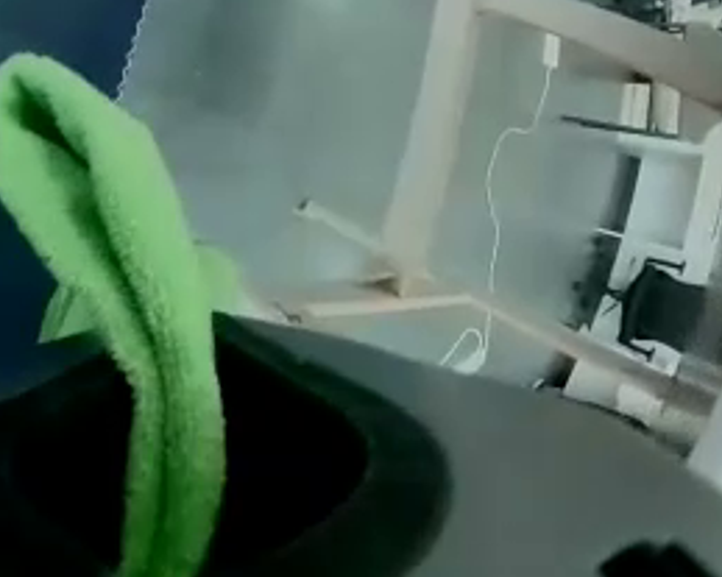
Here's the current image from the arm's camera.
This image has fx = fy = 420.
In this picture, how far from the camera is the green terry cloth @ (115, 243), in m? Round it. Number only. 0.08
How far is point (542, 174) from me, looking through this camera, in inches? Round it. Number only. 75
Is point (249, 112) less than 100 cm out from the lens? Yes.
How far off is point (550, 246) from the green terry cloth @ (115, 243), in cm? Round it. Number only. 239
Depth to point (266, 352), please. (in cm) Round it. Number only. 9
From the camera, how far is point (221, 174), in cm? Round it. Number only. 74
